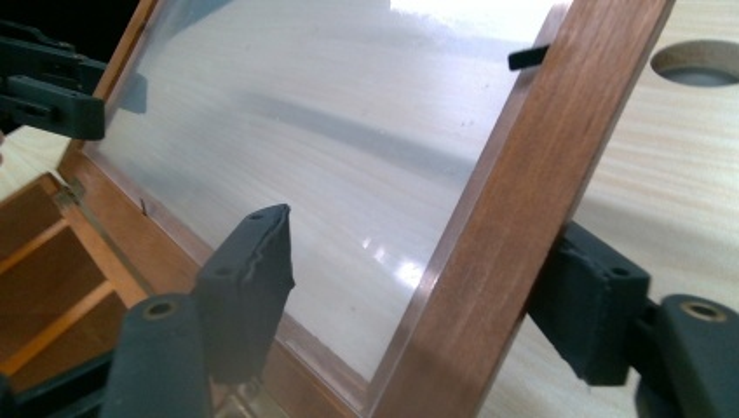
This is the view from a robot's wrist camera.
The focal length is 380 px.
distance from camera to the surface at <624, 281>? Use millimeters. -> 65 millimetres
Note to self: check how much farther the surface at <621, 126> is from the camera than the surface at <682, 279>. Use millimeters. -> 59 millimetres
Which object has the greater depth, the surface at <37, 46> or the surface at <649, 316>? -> the surface at <37, 46>
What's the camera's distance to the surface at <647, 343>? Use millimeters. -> 64 millimetres
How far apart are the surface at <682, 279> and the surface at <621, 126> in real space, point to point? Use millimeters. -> 94 millimetres
